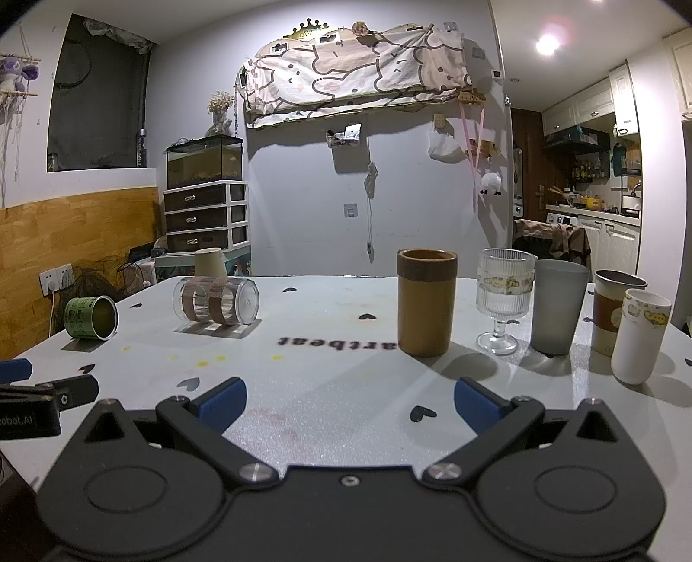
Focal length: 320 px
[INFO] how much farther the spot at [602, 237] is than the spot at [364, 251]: 44.6 cm
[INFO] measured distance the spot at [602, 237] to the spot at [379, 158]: 175.9 cm
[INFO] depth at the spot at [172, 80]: 115.3 cm
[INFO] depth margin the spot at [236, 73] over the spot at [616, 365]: 85.0 cm
